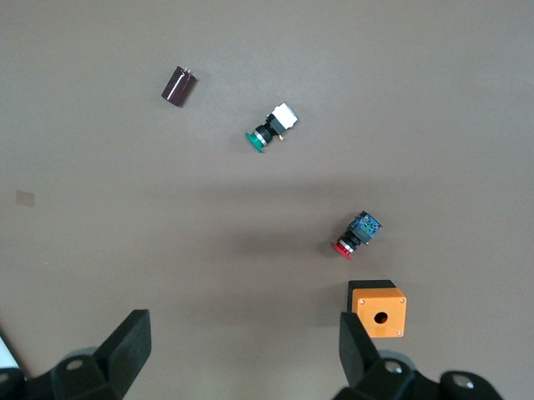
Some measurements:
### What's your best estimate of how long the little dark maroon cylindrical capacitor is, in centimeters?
5.3 cm.

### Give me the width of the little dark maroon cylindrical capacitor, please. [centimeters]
3.2 cm.

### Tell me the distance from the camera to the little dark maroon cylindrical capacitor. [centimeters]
47.1 cm.

